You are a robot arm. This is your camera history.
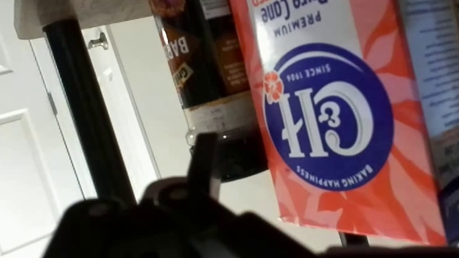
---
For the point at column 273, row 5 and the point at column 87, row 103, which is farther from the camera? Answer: the point at column 87, row 103
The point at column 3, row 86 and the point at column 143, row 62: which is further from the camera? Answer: the point at column 3, row 86
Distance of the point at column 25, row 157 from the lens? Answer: 2.17m
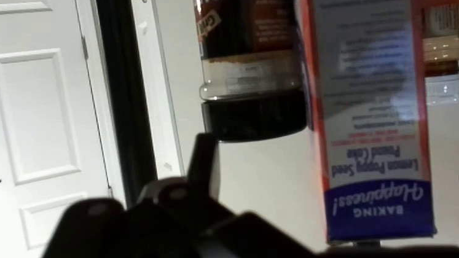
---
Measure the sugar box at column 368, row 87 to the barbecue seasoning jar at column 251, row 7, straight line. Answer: 0.08m
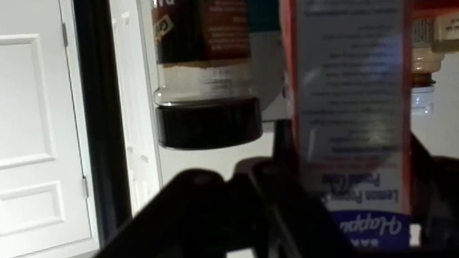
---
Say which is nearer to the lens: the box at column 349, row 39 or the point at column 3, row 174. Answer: the box at column 349, row 39
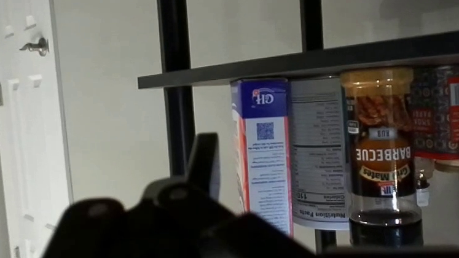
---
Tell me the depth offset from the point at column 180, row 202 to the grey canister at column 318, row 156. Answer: 0.28m
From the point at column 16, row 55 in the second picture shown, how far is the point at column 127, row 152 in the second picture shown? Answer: 1.98m
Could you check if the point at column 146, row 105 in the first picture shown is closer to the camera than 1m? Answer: no
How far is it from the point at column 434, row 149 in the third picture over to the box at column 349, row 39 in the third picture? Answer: 0.46m
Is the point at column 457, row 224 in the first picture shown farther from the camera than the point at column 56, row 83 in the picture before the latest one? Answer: no
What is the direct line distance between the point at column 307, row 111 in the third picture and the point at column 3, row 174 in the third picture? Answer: 2.28m
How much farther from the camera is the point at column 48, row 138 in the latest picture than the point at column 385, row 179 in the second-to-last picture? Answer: 1.57m
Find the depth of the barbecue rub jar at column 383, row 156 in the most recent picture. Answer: 0.33m
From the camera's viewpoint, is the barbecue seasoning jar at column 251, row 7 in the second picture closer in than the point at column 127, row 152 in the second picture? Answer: yes
